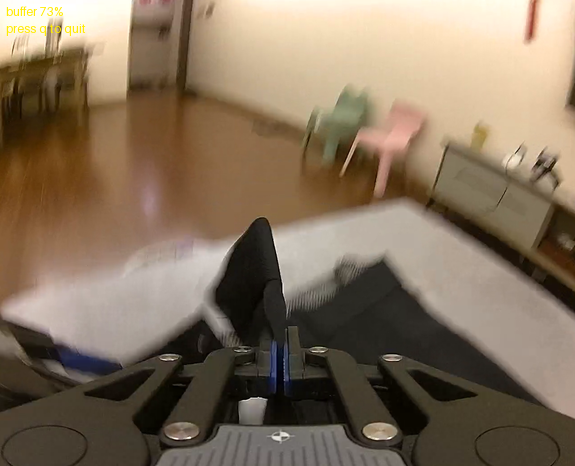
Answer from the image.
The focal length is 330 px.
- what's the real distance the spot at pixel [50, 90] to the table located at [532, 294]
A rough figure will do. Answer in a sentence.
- Measured in 3D, the distance from the spot at pixel [50, 90] to the table located at [532, 294] is 4.1 m.
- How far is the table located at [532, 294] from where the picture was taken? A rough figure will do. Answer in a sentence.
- In this image, the depth of the table located at [532, 294] is roughly 0.4 m.
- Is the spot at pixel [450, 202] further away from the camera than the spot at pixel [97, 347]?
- Yes.
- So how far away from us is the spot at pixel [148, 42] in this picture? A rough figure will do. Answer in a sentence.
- The scene depth at the spot at pixel [148, 42] is 3.7 m.
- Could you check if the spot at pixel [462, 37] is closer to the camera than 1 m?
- No.
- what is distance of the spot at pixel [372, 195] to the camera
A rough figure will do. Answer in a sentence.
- Relative to the camera, the spot at pixel [372, 195] sits at a depth of 1.9 m.
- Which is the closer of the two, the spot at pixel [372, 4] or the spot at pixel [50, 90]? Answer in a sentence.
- Of the spot at pixel [50, 90] and the spot at pixel [372, 4], the one nearer the lens is the spot at pixel [372, 4].
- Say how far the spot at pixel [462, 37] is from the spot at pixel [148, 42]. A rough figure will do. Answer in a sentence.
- Taking depth into account, the spot at pixel [462, 37] and the spot at pixel [148, 42] are 3.8 m apart.
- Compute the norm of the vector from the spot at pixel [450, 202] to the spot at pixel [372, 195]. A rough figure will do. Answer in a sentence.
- The segment joining the spot at pixel [450, 202] and the spot at pixel [372, 195] has a length of 0.5 m.
